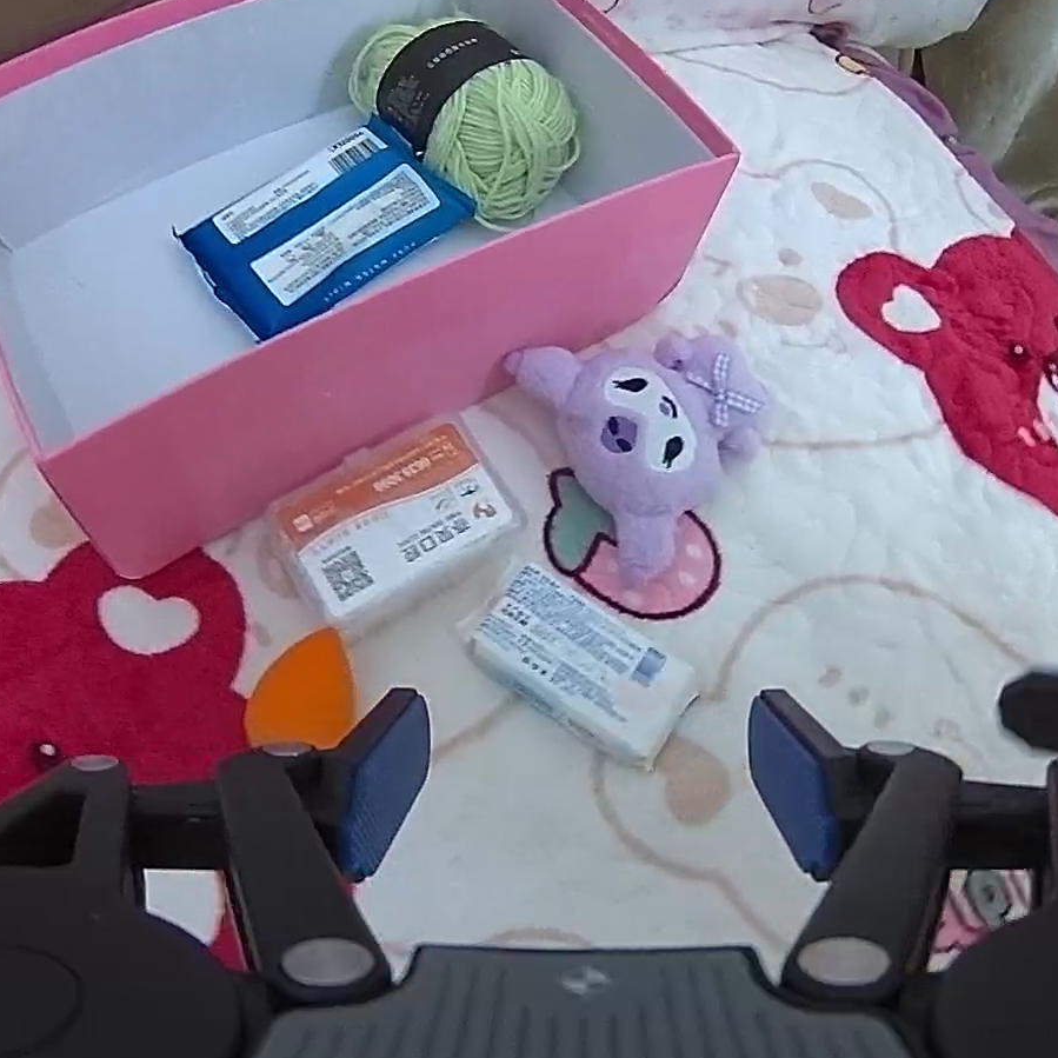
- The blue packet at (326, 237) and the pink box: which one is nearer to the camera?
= pink box
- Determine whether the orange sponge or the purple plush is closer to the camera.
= orange sponge
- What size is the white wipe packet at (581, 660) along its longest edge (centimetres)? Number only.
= 8.4
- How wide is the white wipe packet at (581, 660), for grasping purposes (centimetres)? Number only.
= 4.5
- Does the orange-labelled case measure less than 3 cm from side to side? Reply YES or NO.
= NO
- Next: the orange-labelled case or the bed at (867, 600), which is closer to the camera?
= orange-labelled case
